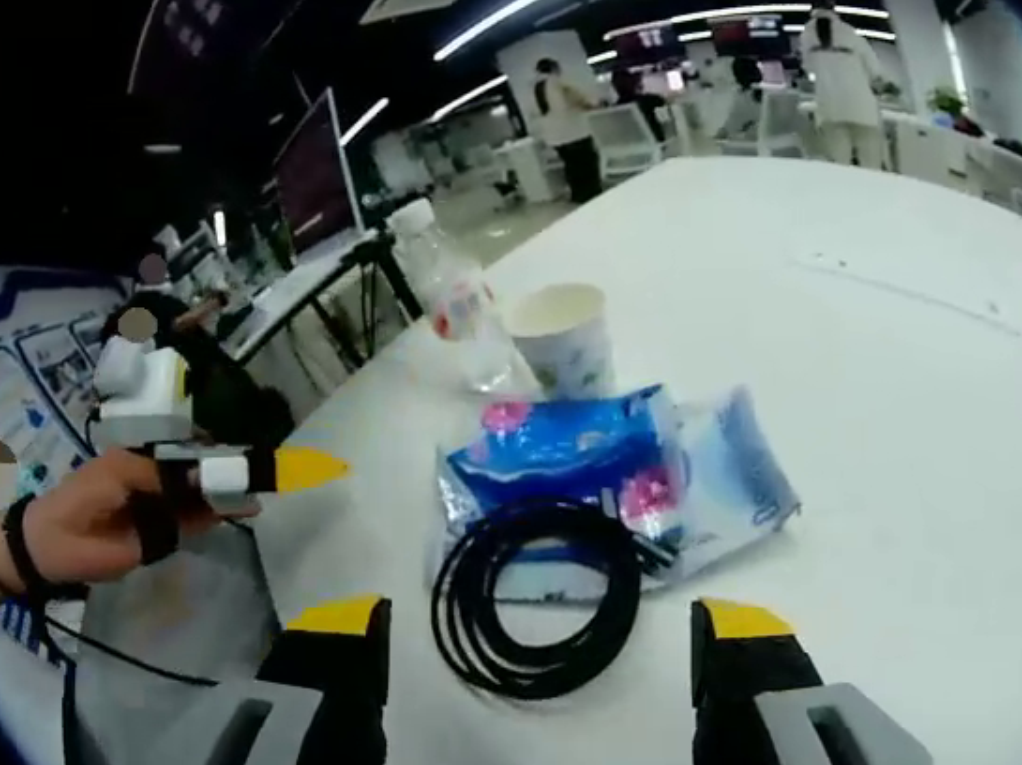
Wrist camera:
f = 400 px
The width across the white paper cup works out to 0.060 m.
